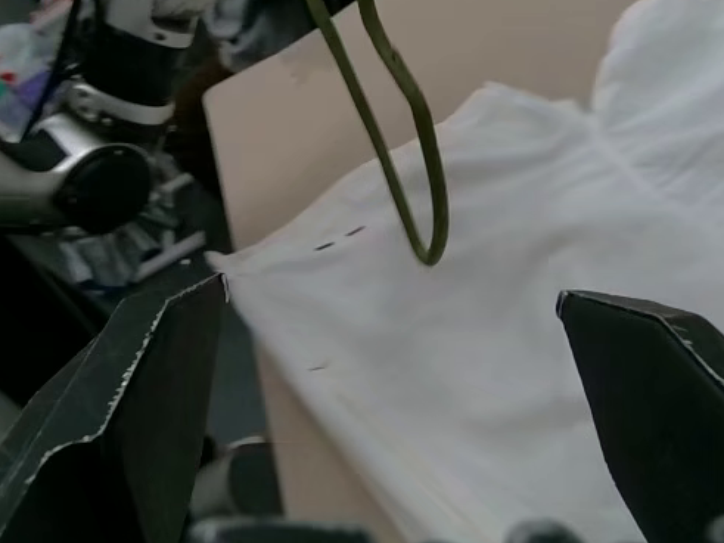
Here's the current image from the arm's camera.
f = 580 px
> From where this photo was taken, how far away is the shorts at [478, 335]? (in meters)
0.312 meters
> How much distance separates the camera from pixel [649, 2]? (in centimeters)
46.2 centimeters
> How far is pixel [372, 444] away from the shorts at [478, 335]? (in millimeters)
80 millimeters
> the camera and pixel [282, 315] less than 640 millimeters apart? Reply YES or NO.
YES
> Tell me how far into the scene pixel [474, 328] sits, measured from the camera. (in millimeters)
316 millimeters
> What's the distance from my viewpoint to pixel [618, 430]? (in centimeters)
8.5 centimeters
